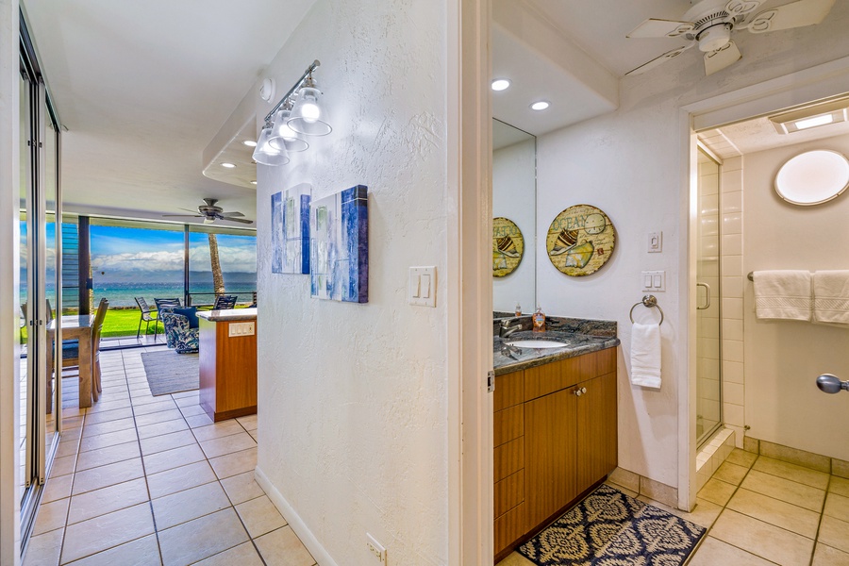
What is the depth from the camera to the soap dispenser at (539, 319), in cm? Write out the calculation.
Opposite edges: (539, 306), (538, 331)
Real size parallel to the image plane ≈ 17.2 cm
Apparent size = √((539 − 538)² + (331 − 306)²) = 25 px
Focal length ≈ 370 px
Depth = focal length × real size ÷ apparent size = 370 × 17.2 ÷ 25 = 254.6 cm
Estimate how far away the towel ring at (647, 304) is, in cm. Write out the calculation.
Opposite edges: (628, 314), (664, 314)
Real size parallel to the image plane ≈ 20.0 cm
Apparent size = 664 − 628 = 36 px
Depth = focal length × real size ÷ apparent size = 370 × 20.0 ÷ 36 = 205.6 cm
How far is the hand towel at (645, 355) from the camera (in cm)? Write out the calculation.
Opposite edges: (645, 324), (645, 387)
Real size parallel to the image plane ≈ 35.5 cm
Apparent size = 387 − 324 = 63 px
Depth = focal length × real size ÷ apparent size = 370 × 35.5 ÷ 63 = 208.5 cm
